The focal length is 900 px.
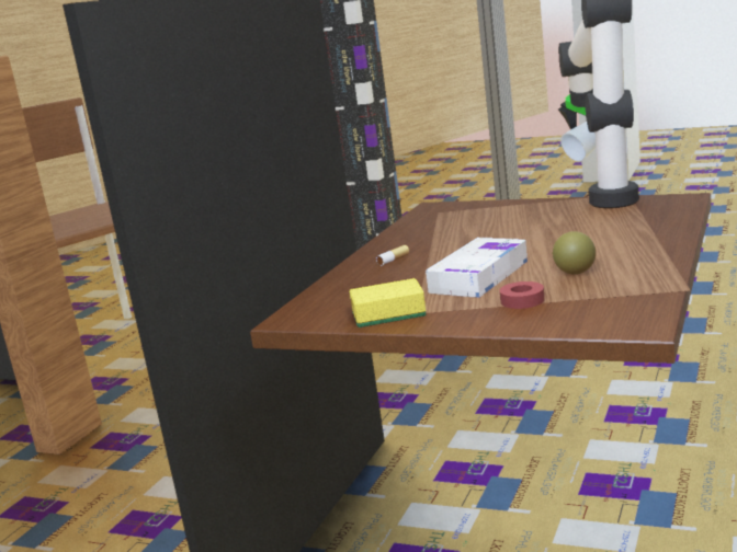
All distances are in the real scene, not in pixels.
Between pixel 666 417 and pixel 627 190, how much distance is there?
725mm

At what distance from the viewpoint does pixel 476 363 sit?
2.64m

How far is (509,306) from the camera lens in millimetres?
1290

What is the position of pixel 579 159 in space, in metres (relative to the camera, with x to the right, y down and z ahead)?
(0.487, -0.269, 2.055)

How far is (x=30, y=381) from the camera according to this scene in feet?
7.87

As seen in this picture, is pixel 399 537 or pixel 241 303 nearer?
pixel 241 303

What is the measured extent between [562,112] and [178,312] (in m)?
1.03

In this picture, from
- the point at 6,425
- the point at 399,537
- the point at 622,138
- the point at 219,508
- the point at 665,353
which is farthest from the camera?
the point at 6,425

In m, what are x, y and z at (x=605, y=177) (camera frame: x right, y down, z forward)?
(0.462, -0.191, 1.731)

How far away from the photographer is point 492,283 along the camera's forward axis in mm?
1383

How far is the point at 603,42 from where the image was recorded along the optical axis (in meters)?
1.63

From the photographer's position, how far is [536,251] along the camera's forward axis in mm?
1531

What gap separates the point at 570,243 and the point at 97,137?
2.377 feet

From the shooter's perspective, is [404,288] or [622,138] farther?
[622,138]

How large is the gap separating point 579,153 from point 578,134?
0.07 meters

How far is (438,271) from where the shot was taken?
1.38 m

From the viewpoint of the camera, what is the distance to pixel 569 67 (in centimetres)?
189.7
